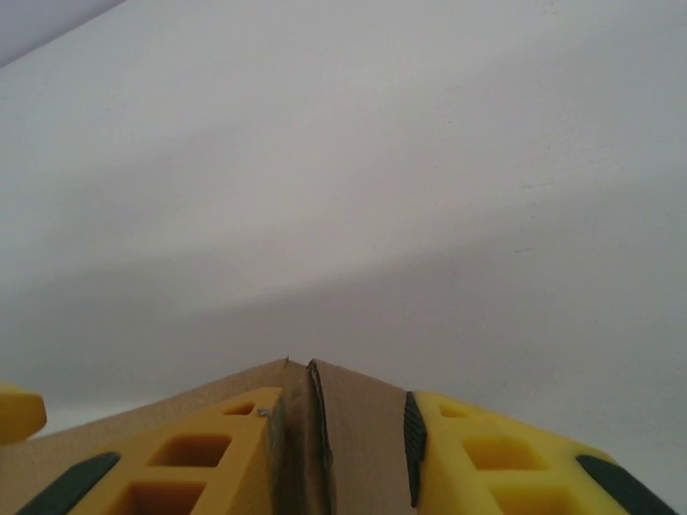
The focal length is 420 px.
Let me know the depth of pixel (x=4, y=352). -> 32.4 cm.
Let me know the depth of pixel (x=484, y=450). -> 7.2 cm.
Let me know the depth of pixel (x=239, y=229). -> 26.8 cm.
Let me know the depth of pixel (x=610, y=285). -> 16.8 cm.
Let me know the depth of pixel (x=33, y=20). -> 51.4 cm.
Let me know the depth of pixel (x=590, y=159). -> 19.1 cm.
